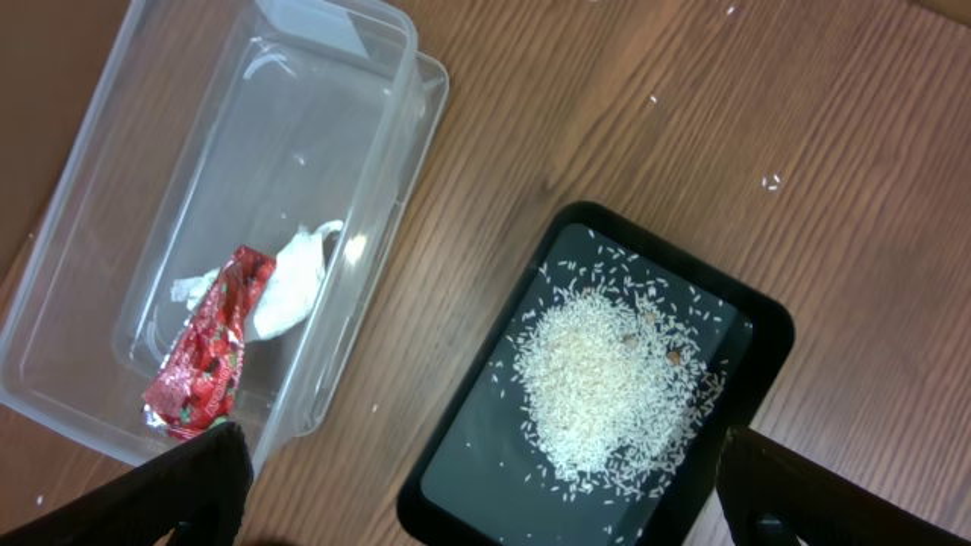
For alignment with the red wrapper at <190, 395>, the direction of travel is left.
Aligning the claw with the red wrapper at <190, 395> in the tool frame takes 0.20 meters left and 0.14 meters down.
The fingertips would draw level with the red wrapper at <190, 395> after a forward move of 0.19 meters.
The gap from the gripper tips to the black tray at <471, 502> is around 0.32 meters.
